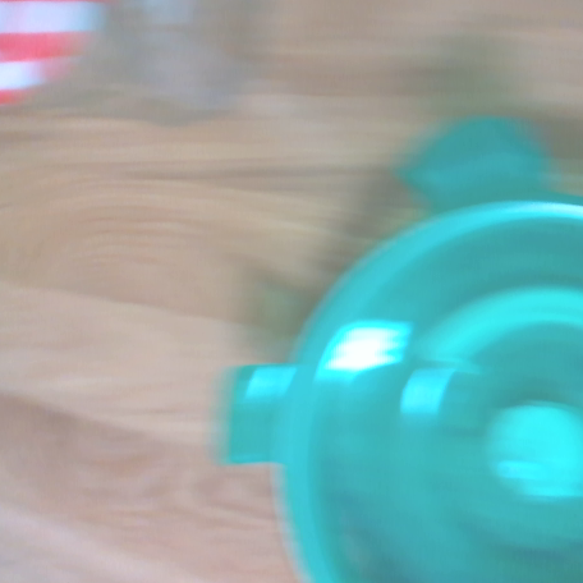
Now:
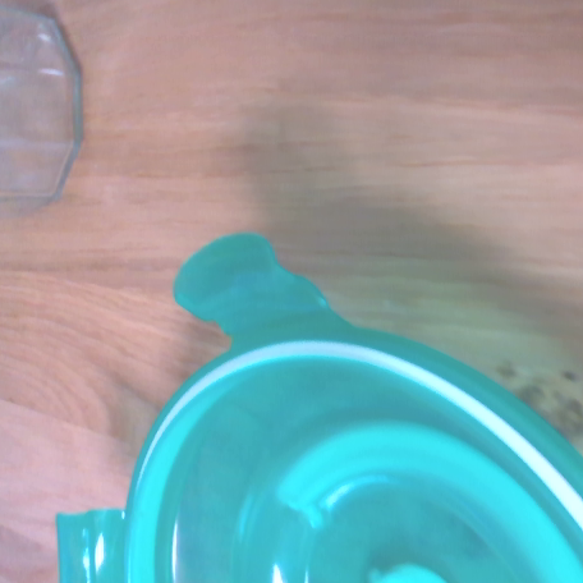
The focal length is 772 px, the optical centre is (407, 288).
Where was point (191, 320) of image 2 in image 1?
[349, 220]
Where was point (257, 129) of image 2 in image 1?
[441, 58]
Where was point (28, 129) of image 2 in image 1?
[199, 47]
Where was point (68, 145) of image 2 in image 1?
[242, 65]
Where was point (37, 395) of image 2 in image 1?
[166, 290]
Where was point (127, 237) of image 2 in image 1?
[291, 146]
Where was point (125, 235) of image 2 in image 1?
[289, 145]
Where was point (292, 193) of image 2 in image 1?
[468, 112]
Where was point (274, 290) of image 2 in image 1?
[441, 193]
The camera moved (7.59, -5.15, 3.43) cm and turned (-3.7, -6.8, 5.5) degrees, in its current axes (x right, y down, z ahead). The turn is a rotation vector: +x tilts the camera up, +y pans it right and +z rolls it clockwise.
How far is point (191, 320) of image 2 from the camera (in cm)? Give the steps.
Match in image 1: (349, 220)
Lens distortion: small
Corrected for the turn = (349, 220) rotated by (3.7, 6.8, -5.5) degrees = (432, 171)
Shift in x = 432 - 191 = 241 px
Pixels from centre = 432 - 407 = 25 px
Depth = (focal length * move right - pixels from centre * move ahead) / shift = (772 * 7.59 - 25 * 3.43) / 241 = (5859.48 - 85.75) / 241 = 5773.73 / 241 = 24.0 cm
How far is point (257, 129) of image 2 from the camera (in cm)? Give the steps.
Match in image 1: (441, 58)
Lens distortion: small
Corrected for the turn = (441, 58) rotated by (3.7, 6.8, -5.5) degrees = (510, -7)
Shift in x = 510 - 257 = 253 px
Pixels from centre = 510 - 407 = 103 px
Depth = (focal length * move right - pixels from centre * move ahead) / shift = (772 * 7.59 - 103 * 3.43) / 253 = (5859.48 - 353.29) / 253 = 5506.19 / 253 = 21.8 cm
